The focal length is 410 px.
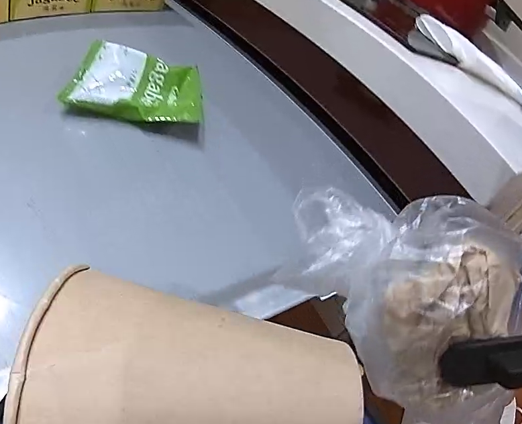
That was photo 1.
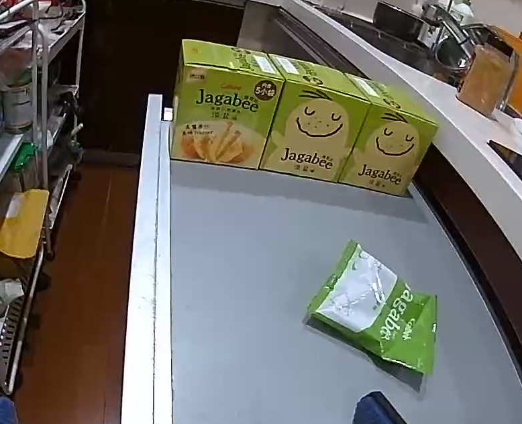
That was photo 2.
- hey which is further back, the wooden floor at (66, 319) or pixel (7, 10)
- The wooden floor at (66, 319) sits farther back.
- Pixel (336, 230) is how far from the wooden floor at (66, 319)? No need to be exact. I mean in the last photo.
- About 88 centimetres.
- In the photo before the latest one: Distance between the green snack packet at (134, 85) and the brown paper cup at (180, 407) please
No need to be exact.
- I'd say 30 centimetres.
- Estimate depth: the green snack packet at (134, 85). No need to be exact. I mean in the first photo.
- About 33 centimetres from the camera.
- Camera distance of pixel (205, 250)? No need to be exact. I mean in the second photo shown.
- 35 centimetres.
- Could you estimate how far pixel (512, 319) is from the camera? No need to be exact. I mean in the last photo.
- 37 centimetres, roughly.
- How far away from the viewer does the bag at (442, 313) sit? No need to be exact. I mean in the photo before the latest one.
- Approximately 13 centimetres.
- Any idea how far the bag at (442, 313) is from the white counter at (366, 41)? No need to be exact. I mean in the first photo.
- Estimated: 27 centimetres.
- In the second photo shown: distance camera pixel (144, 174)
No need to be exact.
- The camera is 38 centimetres from pixel (144, 174).
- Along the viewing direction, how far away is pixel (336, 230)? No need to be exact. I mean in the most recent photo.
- 43 centimetres or so.
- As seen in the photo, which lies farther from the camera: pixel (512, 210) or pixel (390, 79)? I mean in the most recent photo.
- Pixel (390, 79).
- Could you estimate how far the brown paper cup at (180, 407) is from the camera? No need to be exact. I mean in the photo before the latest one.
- That's 8 centimetres.
